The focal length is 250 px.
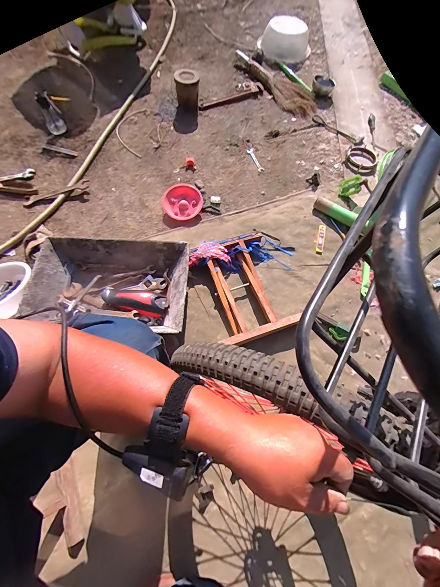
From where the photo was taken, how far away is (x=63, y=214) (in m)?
1.051

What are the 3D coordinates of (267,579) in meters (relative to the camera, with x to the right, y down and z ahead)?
(0.114, 0.691, 0.602)

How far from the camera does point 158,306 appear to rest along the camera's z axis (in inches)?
32.18

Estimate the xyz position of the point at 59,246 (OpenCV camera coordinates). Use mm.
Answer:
(-553, -164, 859)

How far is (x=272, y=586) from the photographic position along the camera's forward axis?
59.9 cm

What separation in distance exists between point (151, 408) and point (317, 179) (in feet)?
3.799

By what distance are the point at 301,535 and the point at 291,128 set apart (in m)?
1.523

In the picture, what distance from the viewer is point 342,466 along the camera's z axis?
24.4cm

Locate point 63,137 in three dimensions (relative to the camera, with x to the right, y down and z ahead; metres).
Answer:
(-0.787, -0.781, 1.248)

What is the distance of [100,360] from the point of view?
259 millimetres

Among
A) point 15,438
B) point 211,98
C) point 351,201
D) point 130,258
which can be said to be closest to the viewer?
point 15,438

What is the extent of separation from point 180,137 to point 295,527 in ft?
4.788

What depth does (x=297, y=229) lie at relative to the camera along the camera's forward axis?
3.329 ft

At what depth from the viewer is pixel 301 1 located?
151.9cm

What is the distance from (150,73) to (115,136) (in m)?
0.349

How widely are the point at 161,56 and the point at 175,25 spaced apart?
21.7 cm

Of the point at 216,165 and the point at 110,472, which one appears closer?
the point at 110,472

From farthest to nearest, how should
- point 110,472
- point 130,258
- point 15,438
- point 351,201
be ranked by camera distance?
point 351,201 → point 130,258 → point 110,472 → point 15,438

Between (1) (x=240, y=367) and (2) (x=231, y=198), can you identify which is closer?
(1) (x=240, y=367)

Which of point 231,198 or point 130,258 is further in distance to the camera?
point 231,198

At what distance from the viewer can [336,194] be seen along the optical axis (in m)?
1.070

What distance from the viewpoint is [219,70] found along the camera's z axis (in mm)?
1250

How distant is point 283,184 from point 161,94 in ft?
2.435
